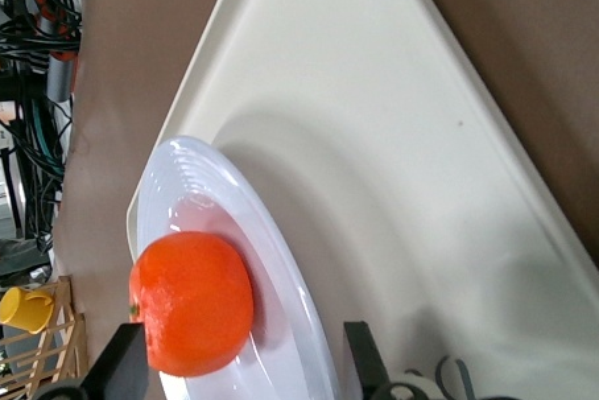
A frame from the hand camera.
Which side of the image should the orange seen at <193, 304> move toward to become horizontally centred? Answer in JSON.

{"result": "right"}

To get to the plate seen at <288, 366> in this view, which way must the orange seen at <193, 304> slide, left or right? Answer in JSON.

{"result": "right"}

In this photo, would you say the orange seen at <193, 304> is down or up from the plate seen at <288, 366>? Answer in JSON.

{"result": "up"}

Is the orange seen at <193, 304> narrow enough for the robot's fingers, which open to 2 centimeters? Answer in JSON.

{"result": false}

